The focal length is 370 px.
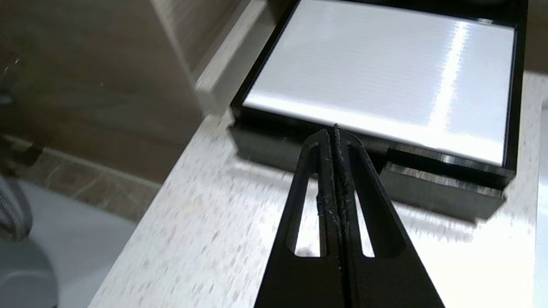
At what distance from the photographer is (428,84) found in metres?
0.281

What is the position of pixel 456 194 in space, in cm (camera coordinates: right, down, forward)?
(13.0, 2.9, 25.4)

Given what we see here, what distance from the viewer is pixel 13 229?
0.614 metres

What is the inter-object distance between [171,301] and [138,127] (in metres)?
0.262

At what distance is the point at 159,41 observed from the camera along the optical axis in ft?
1.022

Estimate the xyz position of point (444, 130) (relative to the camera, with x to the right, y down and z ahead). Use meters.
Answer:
(0.122, -0.017, 0.256)

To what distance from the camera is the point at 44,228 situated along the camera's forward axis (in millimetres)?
618

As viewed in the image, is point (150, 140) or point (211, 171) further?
point (150, 140)

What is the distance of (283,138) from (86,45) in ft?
0.720

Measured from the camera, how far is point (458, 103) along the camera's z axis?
0.878 feet

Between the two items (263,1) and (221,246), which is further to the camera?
(263,1)

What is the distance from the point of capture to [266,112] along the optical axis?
289 mm

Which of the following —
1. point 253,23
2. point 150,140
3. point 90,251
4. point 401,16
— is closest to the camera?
point 401,16

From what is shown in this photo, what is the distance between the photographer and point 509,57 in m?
0.284

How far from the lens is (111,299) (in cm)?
29.4

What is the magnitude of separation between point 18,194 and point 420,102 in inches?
26.63

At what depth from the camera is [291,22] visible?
1.130ft

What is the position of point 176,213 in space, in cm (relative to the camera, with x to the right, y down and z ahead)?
(-8.3, 5.2, 32.7)

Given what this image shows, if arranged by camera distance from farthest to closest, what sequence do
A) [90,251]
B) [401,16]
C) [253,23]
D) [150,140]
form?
1. [90,251]
2. [150,140]
3. [253,23]
4. [401,16]

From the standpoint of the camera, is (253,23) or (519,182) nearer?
(519,182)

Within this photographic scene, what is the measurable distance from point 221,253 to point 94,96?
0.276 meters

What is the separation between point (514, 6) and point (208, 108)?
0.295m

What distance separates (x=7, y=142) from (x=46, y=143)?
0.100m
